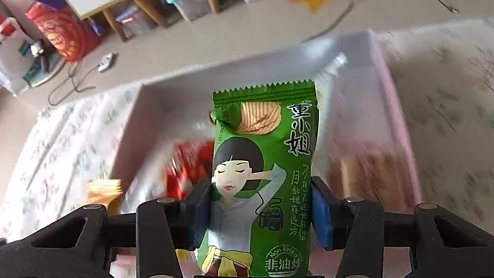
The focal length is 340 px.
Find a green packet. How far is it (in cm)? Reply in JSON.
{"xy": [258, 233], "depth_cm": 11.6}
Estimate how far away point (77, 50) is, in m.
1.349
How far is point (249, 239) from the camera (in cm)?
11.5
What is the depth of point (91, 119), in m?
0.431
